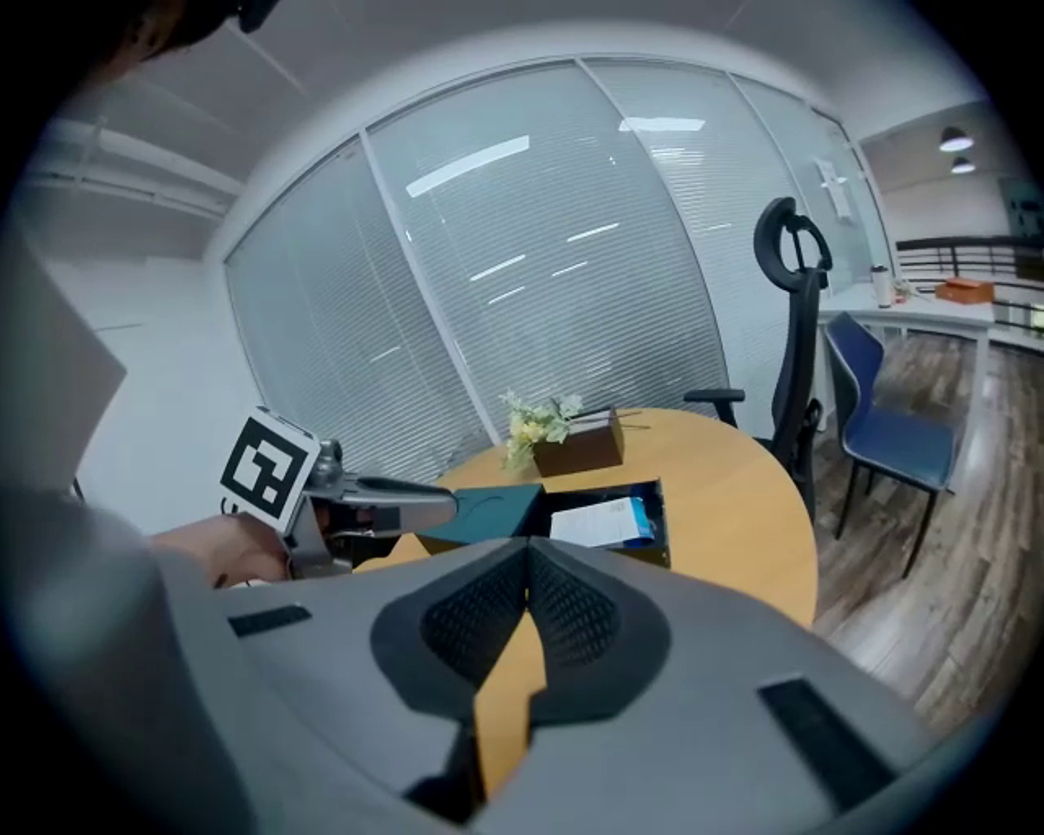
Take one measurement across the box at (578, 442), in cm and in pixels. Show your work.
Actual size ≈ 19.8 cm
Edge pixels: (534, 450), (622, 435)
Apparent size = √((622 - 534)² + (450 - 435)²) = 89 px
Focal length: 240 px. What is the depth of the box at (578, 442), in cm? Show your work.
Depth = focal length × actual size / apparent size = 240 × 19.8 / 89 = 53.4 cm
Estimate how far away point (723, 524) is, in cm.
26.0
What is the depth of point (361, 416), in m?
0.988
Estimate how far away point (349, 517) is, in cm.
15.7
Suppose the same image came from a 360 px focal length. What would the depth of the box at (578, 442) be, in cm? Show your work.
Depth = focal length × actual size / apparent size = 360 × 19.8 / 89 = 80.1 cm
